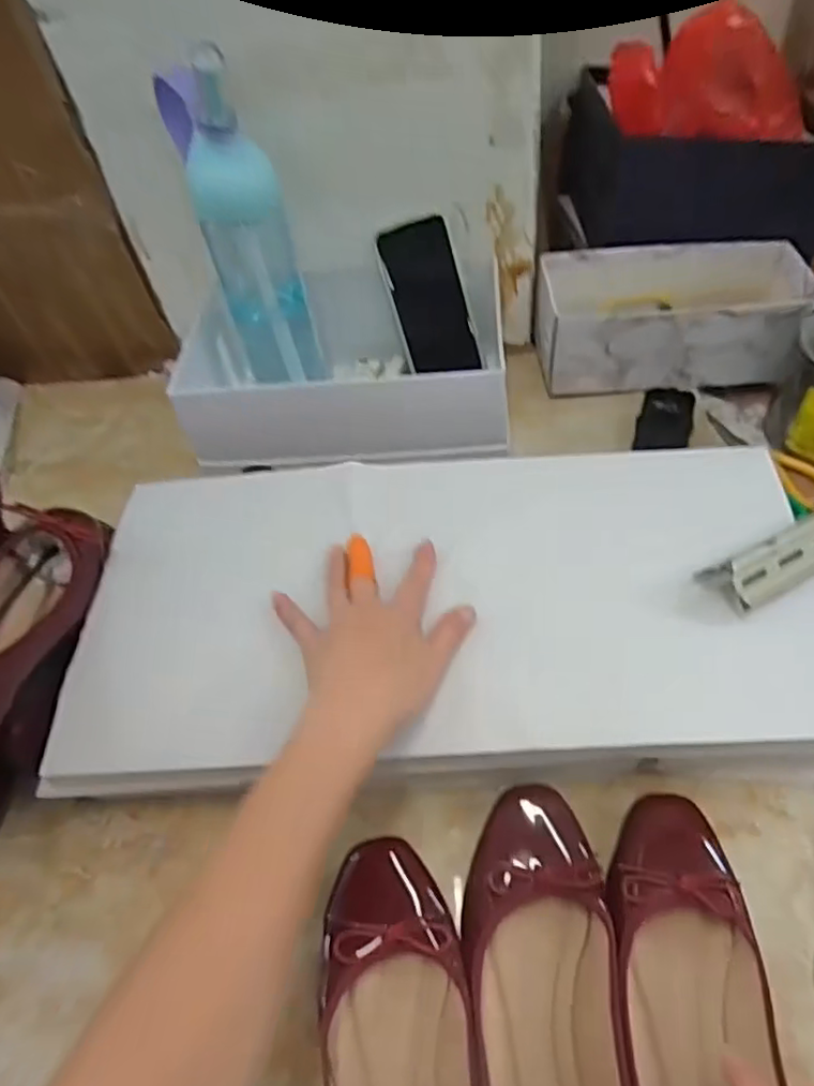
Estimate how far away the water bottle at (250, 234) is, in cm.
62.2
